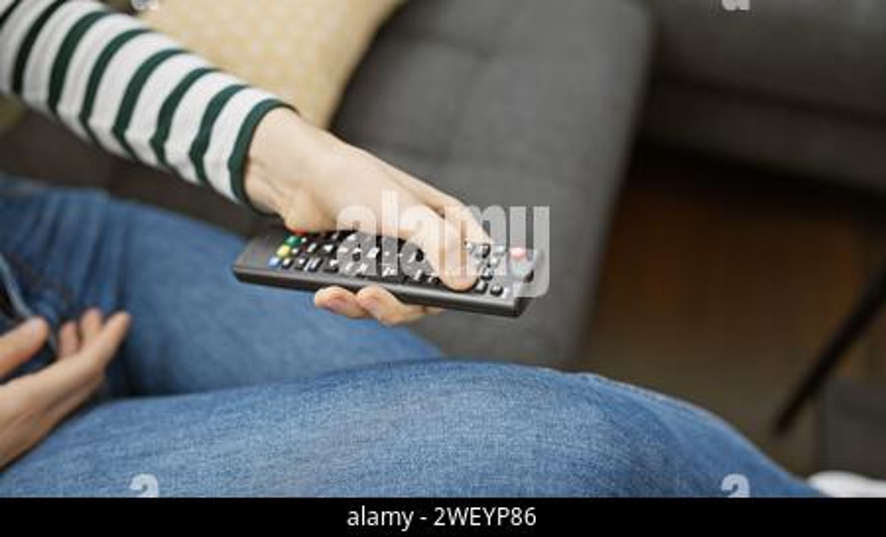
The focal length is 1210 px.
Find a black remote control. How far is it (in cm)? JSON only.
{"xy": [388, 270], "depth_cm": 76.9}
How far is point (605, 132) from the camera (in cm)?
101.9
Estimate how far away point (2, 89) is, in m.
0.88
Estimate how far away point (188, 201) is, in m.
0.99
